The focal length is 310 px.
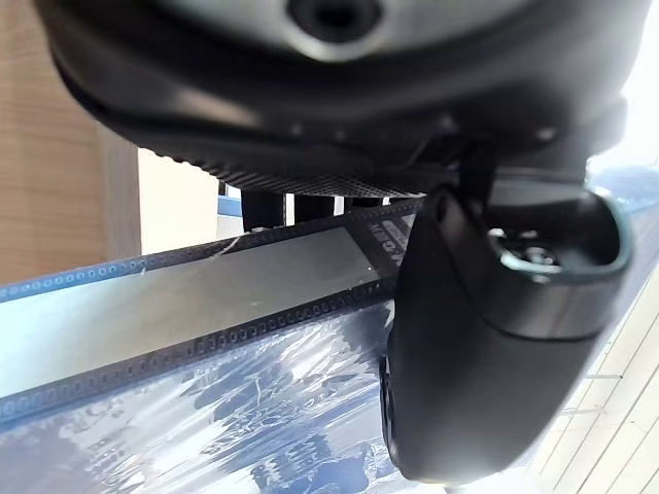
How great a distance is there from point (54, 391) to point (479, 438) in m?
0.090

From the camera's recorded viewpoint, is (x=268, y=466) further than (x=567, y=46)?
Yes

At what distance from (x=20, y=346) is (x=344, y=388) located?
82mm

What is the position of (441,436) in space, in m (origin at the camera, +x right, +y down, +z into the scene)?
(0.021, 0.036, 0.064)

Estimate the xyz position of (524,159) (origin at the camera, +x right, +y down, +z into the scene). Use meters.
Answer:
(0.028, -0.016, 0.048)

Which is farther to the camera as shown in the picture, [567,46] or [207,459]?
[207,459]

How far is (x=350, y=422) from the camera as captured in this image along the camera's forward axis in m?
0.109

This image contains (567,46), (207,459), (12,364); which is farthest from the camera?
(207,459)

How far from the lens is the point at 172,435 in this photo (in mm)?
81

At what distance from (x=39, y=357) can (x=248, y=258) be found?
0.051 m

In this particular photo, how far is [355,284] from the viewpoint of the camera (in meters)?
0.085

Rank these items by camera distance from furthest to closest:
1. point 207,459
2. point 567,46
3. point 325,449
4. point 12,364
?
point 325,449 → point 207,459 → point 12,364 → point 567,46

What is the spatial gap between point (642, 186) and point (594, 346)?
0.123 m

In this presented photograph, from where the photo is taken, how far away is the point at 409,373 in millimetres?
66

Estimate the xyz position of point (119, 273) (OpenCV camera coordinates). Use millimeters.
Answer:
(-61, 3, 84)

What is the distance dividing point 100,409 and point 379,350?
2.70 inches

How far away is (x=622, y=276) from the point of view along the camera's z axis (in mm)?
43

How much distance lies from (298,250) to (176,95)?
0.168 feet

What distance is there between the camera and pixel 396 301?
72mm

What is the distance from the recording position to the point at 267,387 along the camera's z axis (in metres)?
0.083

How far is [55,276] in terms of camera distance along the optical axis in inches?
3.29

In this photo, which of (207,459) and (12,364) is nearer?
(12,364)

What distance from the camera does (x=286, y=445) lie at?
102 millimetres
